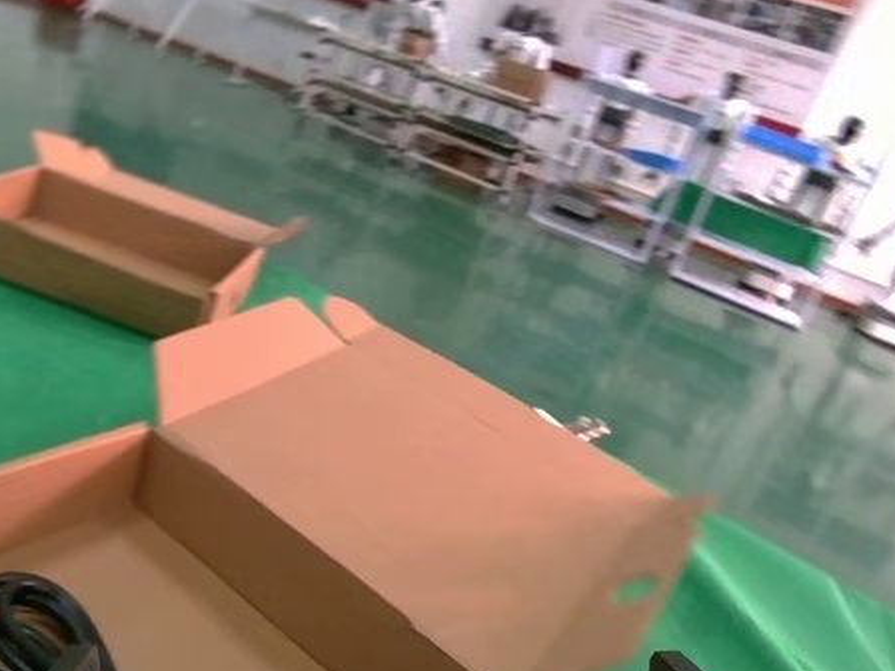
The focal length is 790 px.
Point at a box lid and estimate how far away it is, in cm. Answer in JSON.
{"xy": [498, 530], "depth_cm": 42.8}
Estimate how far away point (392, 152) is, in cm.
637.6
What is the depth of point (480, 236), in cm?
493.7
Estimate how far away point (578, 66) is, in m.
5.956
